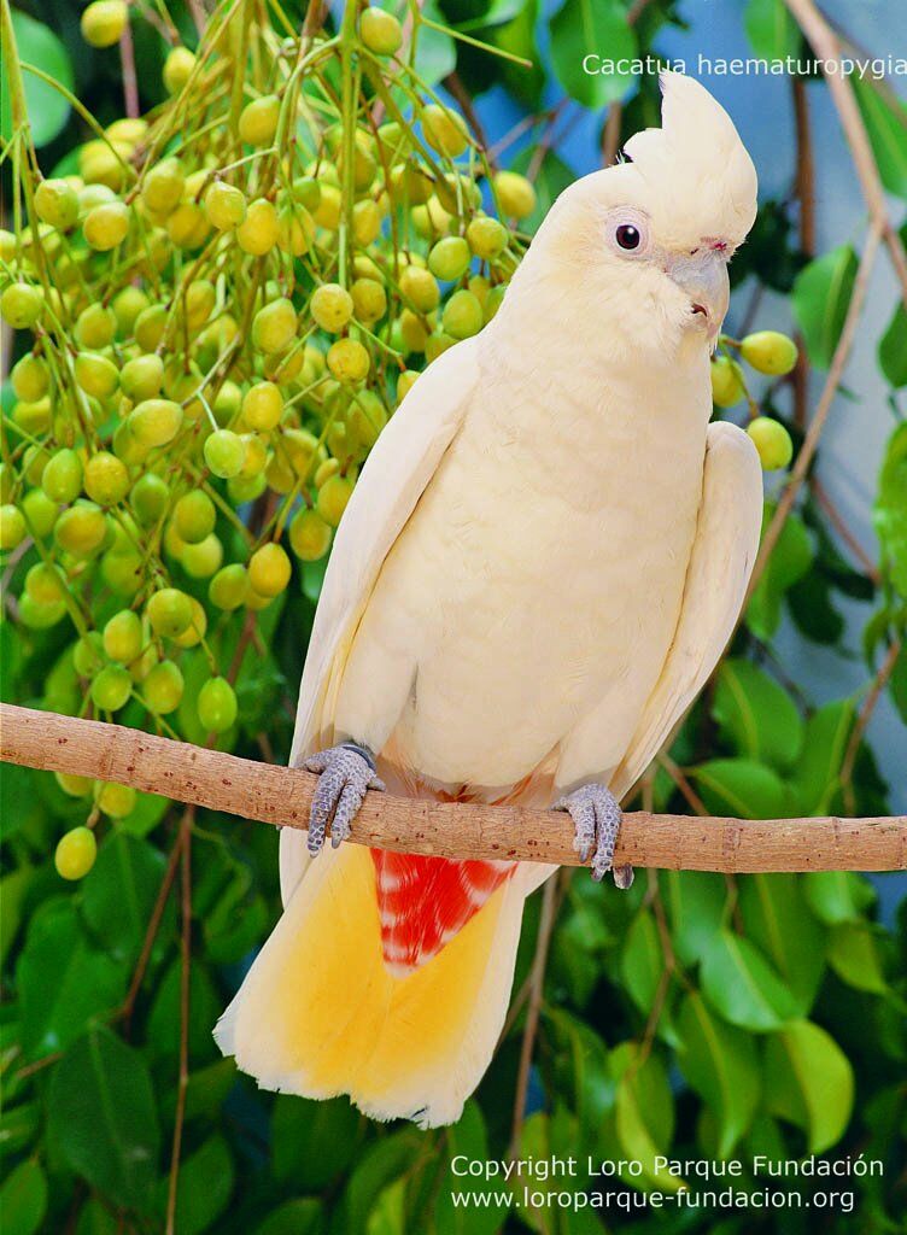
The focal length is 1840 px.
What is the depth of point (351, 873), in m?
0.564
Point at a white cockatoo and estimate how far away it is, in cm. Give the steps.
Position in the image: (511, 622)
Edges: (319, 1096), (704, 89)
Apparent size = √((704 - 319)² + (1096 - 89)²) = 1078 px
Actual size ≈ 31.5 cm
Depth = focal length · actual size / apparent size = 1840 · 31.5 / 1078 = 53.8 cm
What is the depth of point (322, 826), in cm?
50.1
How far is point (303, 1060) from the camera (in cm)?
54.8
